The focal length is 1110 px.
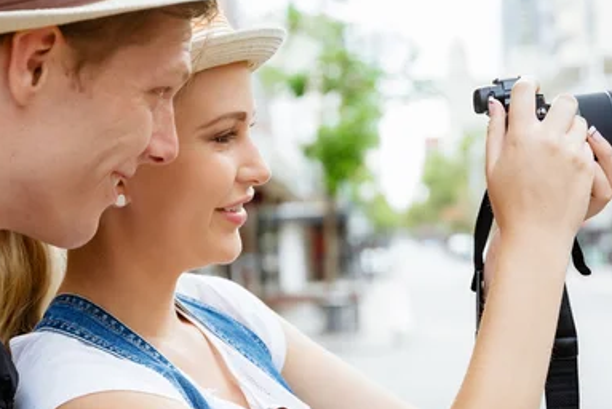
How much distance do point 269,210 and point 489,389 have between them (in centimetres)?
2550

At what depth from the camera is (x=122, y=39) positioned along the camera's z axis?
4.13ft

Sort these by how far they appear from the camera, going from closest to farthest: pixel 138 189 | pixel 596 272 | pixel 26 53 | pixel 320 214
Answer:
pixel 26 53
pixel 138 189
pixel 320 214
pixel 596 272

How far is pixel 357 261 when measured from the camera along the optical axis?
47.8m

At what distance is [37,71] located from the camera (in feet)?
3.95

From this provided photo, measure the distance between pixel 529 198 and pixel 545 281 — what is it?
0.37ft

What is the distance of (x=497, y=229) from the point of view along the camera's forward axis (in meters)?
1.60

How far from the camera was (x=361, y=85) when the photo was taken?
19760 mm

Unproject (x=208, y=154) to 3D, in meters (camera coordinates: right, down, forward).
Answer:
(-0.15, -0.08, 1.74)

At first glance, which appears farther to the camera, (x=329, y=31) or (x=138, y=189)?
(x=329, y=31)

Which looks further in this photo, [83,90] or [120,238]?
[120,238]

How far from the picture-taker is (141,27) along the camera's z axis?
1273 mm

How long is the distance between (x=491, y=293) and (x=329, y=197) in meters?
20.6

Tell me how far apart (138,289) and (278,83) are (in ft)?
60.9

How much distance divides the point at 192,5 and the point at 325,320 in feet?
53.1

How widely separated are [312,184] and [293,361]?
35775mm

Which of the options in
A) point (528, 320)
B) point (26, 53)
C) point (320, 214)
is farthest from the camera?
point (320, 214)

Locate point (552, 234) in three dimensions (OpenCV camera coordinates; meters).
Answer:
(0.32, 0.04, 1.44)

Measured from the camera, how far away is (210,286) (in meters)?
2.07

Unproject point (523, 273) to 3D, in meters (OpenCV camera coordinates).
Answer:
(0.27, 0.09, 1.41)

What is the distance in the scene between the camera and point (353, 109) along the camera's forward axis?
21103 millimetres

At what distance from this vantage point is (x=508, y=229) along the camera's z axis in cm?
145

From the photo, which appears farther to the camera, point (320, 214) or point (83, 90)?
point (320, 214)
